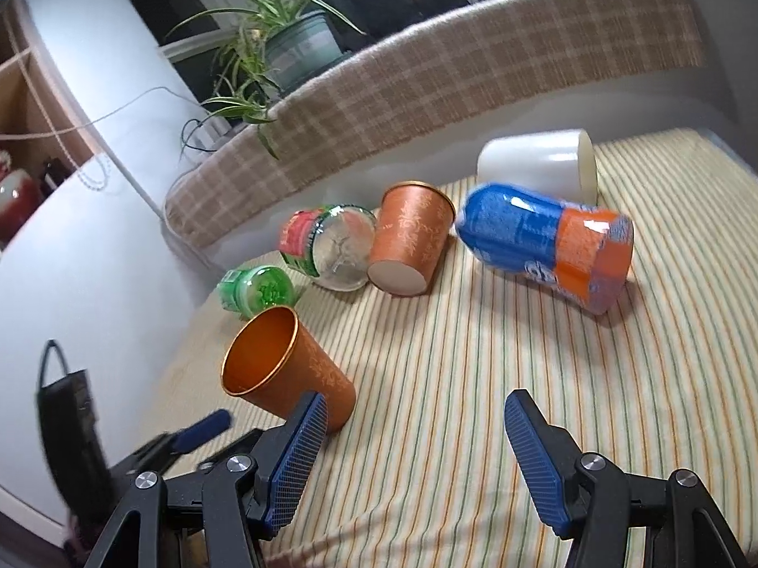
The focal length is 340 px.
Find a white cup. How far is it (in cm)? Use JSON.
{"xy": [550, 162], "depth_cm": 22.7}
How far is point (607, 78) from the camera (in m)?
0.290
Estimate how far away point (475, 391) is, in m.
0.208
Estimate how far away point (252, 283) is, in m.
0.335
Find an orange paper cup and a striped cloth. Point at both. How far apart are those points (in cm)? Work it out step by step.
Orange paper cup: at (418, 215), depth: about 27.2 cm
Striped cloth: at (695, 362), depth: about 14.6 cm
Gap across the image: about 19.2 cm
Depth gap = 27.2 - 14.6 = 12.6 cm
Total distance = sqrt(gap across the image^2 + depth gap^2) = sqrt(19.2^2 + 12.6^2) = 23.0 cm
